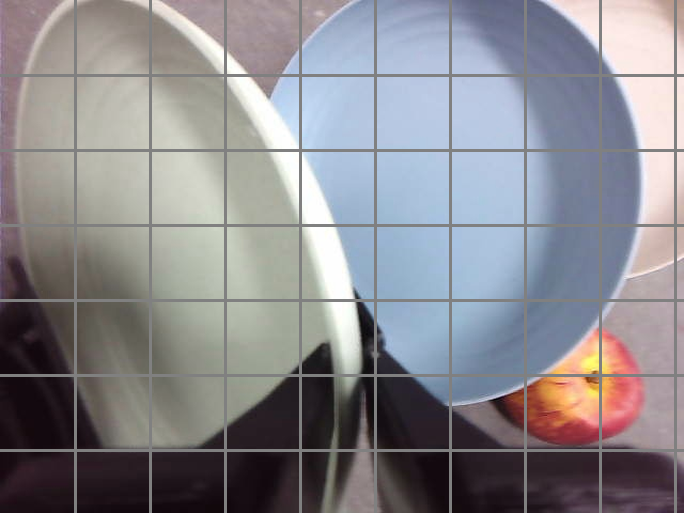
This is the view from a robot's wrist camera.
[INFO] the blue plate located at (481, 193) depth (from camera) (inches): 9.2
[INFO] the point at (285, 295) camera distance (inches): 5.8
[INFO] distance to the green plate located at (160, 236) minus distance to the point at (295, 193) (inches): 3.1
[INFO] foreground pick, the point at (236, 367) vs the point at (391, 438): point at (391, 438)
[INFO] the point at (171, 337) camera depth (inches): 7.6
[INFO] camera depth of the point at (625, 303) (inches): 15.4
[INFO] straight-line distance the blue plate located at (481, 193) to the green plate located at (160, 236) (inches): 5.8
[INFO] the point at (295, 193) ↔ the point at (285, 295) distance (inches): 2.1
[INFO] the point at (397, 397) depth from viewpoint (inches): 3.8
